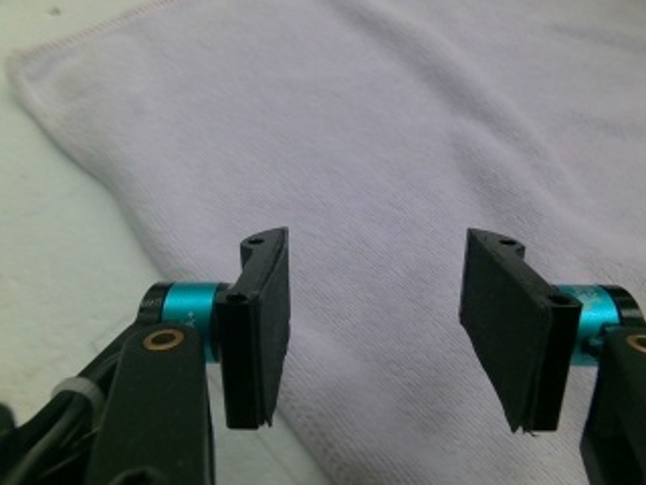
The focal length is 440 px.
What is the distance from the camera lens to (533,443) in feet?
0.390

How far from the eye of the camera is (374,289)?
0.143 m

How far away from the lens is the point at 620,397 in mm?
60

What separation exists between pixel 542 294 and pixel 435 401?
65 millimetres

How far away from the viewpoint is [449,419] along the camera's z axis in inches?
4.80

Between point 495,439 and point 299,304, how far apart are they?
6.8 cm

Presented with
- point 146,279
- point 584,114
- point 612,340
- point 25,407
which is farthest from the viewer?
point 584,114

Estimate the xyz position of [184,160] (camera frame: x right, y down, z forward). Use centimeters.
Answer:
(-5.3, -3.2, 17.1)

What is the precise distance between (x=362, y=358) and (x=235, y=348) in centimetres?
6.7

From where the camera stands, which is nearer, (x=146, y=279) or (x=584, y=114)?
(x=146, y=279)

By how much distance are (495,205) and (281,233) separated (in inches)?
3.90

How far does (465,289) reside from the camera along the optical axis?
0.330 feet

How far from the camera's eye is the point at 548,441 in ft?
0.390

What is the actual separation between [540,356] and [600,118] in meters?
0.168

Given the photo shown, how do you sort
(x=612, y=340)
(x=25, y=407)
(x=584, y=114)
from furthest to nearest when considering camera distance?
(x=584, y=114), (x=25, y=407), (x=612, y=340)

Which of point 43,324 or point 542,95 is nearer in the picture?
point 43,324

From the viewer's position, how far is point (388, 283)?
14.5 centimetres

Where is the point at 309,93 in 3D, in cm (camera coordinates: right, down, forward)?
(-0.6, -6.6, 19.4)

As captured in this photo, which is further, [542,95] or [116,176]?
[542,95]

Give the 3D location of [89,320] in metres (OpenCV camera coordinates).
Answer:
(-0.071, 0.024, 0.136)

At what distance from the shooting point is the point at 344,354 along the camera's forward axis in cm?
13.1

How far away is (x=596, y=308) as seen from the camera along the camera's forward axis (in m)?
0.075

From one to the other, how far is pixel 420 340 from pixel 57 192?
139 mm
